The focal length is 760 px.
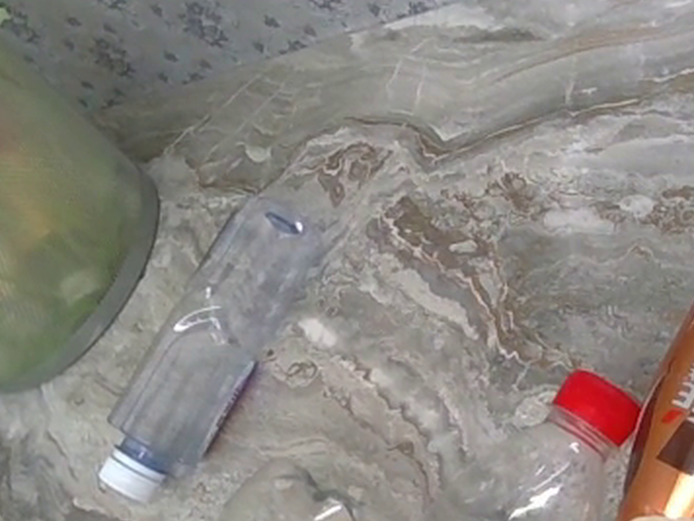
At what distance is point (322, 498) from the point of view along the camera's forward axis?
0.314 m

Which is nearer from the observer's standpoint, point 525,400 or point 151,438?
point 525,400

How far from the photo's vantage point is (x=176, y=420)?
1.357 feet

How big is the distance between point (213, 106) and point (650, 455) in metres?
0.479

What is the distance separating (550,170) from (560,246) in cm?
5.1

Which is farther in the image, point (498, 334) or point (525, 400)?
point (498, 334)

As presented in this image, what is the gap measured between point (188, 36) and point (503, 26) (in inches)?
11.59

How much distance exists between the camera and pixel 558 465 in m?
0.280

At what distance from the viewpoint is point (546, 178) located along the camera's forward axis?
409 mm

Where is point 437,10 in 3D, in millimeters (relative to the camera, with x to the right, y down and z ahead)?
(65, -176, 540)

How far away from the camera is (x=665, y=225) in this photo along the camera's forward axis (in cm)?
35.5

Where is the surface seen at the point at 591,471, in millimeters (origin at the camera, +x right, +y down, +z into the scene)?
(93, 80, 281)

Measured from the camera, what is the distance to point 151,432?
1.339 ft

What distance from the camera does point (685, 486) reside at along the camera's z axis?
24.8cm

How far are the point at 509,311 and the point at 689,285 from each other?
0.086 meters

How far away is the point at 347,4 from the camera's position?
591mm

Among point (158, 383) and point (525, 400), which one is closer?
point (525, 400)

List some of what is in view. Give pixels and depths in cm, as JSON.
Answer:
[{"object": "white cap", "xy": [133, 473], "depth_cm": 40.9}]
